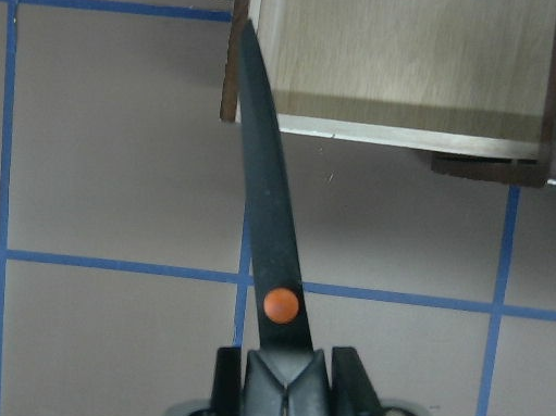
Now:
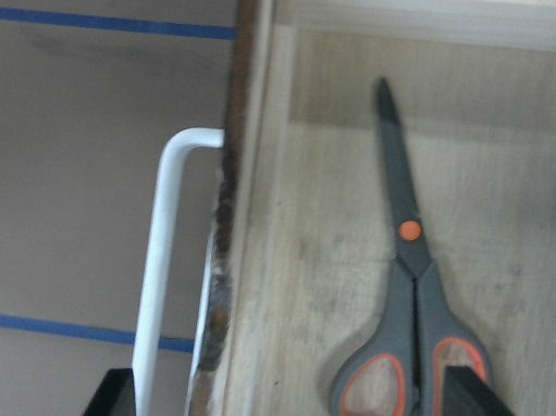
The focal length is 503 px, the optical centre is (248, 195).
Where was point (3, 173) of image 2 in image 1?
out of view
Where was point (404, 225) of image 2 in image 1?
out of view
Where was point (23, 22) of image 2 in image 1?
out of view
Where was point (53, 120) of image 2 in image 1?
out of view
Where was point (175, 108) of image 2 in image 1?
out of view
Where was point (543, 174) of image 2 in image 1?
out of view
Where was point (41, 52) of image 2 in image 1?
out of view
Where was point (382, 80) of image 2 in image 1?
out of view
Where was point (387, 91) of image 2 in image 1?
out of view
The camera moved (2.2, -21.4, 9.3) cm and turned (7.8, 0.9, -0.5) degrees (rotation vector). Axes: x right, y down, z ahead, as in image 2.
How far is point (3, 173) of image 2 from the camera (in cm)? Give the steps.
Match in image 1: out of view, so can't triangulate
Depth by eye ≈ 39.5 cm
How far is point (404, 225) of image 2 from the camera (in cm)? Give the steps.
Match in image 1: out of view, so can't triangulate
Depth by eye ≈ 25.3 cm
